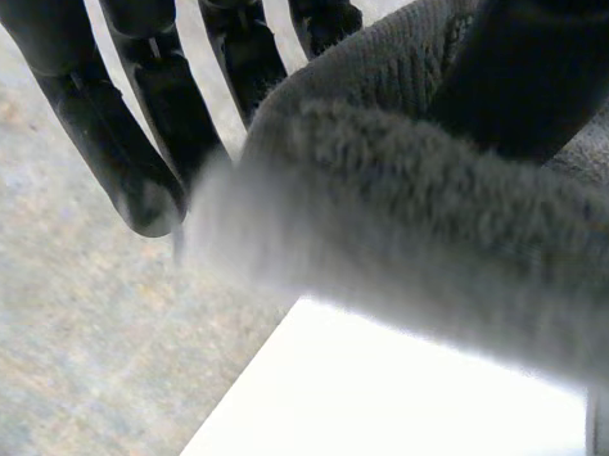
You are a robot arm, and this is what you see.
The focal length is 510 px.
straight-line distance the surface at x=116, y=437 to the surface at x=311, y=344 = 268 millimeters
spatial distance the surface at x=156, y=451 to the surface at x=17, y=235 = 306 millimeters
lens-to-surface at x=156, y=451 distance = 614 millimeters
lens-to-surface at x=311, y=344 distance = 549 millimeters
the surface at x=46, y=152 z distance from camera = 560 millimeters
